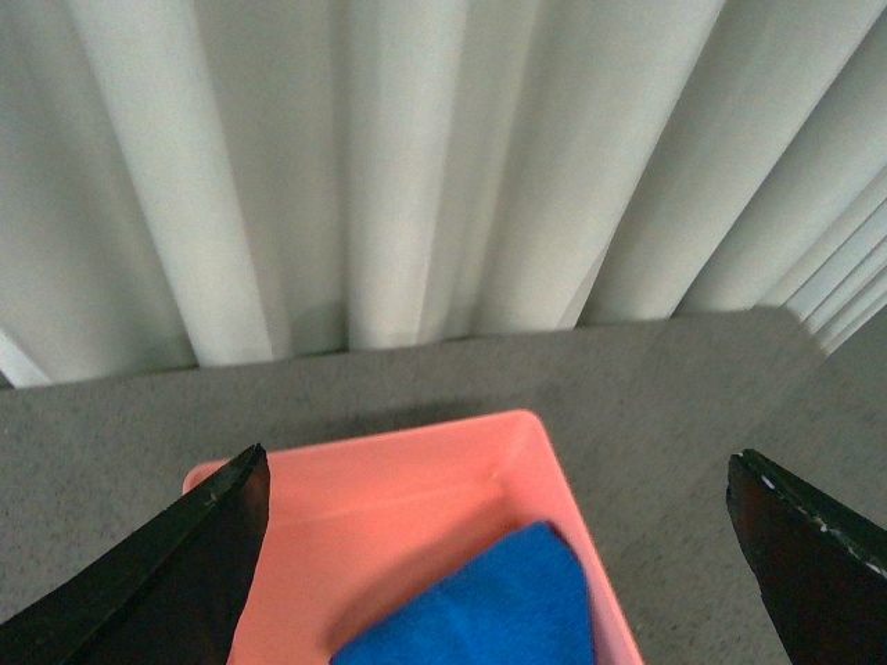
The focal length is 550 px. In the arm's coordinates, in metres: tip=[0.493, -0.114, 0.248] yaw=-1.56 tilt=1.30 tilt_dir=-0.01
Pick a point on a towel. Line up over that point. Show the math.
Towel: at (478, 603)
Spot straight below the gripper: below the picture
Error right in the picture ≈ 0.042 m
Error up in the picture ≈ 0.074 m
Picture right, in the arm's axes = (cos(yaw), sin(yaw)) = (cos(-1.56), sin(-1.56)) = (0.011, -1.000)
Picture up, in the arm's axes = (-sin(yaw), cos(yaw)) = (1.000, 0.011)
Move = error right · picture right + error up · picture up = 0.042 · (0.011, -1.000) + 0.074 · (1.000, 0.011) = (0.074, -0.041) m
Target = tip + move = (0.493, -0.114) + (0.074, -0.041) = (0.567, -0.155) m
Length of the move = √(0.074² + (-0.041)²) = 0.085 m
Lined up to begin with (within 0.02 m)? 0.085 ≥ 0.02, so no
